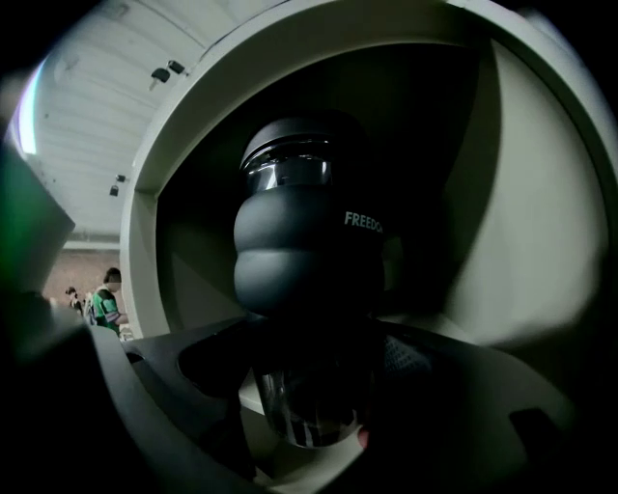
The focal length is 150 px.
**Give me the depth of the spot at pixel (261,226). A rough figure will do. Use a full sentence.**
The spot at pixel (261,226) is at a depth of 72 mm.

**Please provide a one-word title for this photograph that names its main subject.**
Bottle

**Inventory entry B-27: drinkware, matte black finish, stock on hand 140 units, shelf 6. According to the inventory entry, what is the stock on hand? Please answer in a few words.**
140 units

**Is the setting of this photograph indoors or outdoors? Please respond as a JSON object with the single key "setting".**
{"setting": "indoors"}

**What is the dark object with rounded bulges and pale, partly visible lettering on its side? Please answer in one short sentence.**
It is a black bottle.

